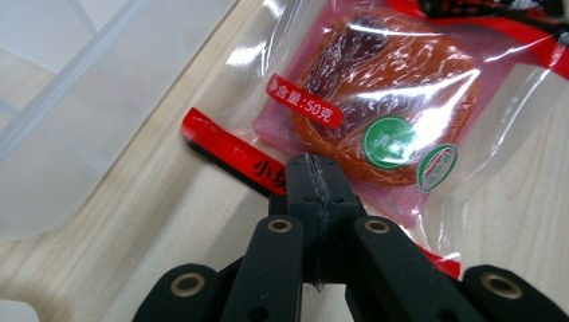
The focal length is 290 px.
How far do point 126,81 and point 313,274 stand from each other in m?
0.078

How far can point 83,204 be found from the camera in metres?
0.104

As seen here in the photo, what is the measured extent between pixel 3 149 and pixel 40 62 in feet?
0.292

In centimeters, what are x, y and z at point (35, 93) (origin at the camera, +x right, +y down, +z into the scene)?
(-10.1, -2.8, 11.7)

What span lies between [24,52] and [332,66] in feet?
0.425

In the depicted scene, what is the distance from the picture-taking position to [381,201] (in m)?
0.106

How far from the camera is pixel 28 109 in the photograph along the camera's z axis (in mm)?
61

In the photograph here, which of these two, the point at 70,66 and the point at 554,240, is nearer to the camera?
the point at 70,66

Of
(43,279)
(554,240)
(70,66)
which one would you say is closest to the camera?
(70,66)

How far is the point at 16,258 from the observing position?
96mm

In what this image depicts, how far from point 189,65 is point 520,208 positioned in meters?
0.156

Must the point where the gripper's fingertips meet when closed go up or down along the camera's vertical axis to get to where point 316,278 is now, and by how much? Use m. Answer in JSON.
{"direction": "down", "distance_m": 0.023}

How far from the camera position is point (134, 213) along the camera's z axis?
0.345 ft

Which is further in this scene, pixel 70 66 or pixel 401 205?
pixel 401 205

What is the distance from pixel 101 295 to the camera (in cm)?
9.5

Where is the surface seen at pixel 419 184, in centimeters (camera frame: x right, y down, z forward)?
(4.9, 0.8, 10.6)

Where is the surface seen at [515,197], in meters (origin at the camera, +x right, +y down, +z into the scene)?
(0.099, 0.016, 0.124)

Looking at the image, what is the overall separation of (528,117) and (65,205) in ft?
0.634

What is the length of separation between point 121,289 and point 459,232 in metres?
0.126

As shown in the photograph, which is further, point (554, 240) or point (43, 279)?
point (554, 240)

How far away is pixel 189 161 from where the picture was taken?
115 millimetres

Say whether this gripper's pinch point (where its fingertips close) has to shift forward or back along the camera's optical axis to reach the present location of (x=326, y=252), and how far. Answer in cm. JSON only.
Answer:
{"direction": "back", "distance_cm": 3.9}

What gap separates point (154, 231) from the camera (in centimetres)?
10.4

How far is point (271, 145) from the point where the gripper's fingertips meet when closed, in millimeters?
21

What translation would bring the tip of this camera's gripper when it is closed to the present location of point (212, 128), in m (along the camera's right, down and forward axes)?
(-0.038, -0.020, 0.001)

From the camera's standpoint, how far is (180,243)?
0.103m

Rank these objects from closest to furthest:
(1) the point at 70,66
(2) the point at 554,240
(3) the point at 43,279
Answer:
(1) the point at 70,66
(3) the point at 43,279
(2) the point at 554,240
